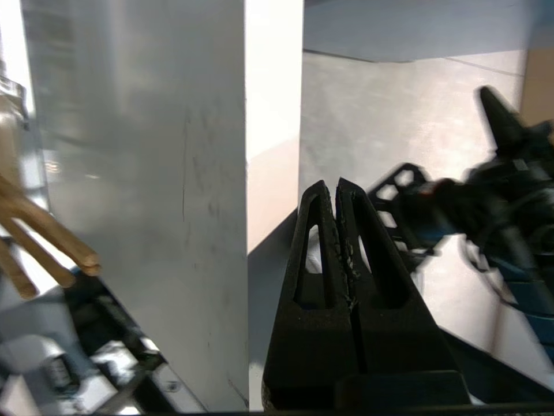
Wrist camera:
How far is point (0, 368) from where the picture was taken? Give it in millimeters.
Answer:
513mm
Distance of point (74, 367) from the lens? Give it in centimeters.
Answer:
56.0cm
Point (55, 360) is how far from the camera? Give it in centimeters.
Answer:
54.3cm
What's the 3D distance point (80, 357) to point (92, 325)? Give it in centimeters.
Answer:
4.5cm
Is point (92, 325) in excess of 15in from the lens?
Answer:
yes
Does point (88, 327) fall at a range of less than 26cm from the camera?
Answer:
no
